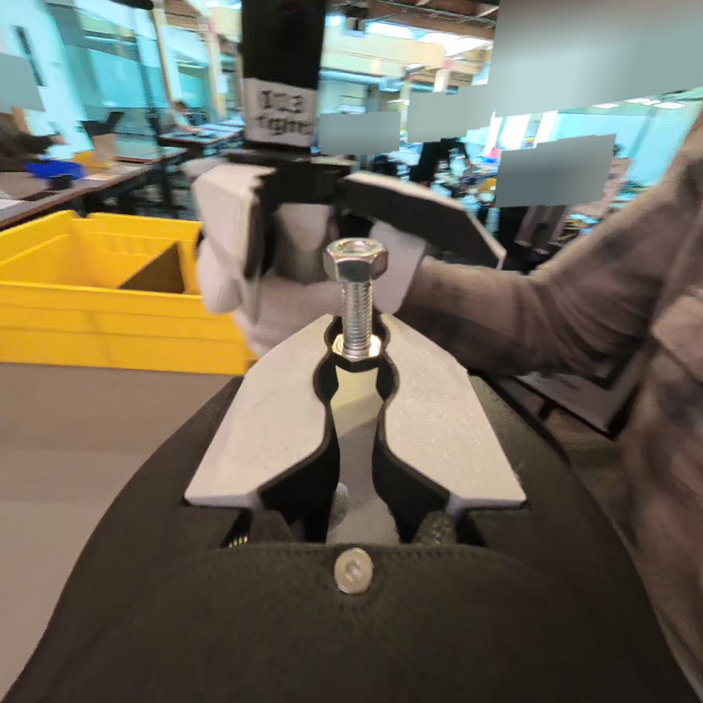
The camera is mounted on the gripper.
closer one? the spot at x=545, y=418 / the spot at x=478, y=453 spot at x=478, y=453
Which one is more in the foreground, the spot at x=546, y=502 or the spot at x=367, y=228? spot at x=546, y=502
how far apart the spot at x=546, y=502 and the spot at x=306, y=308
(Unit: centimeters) 14.6
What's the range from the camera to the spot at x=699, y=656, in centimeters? 18.7
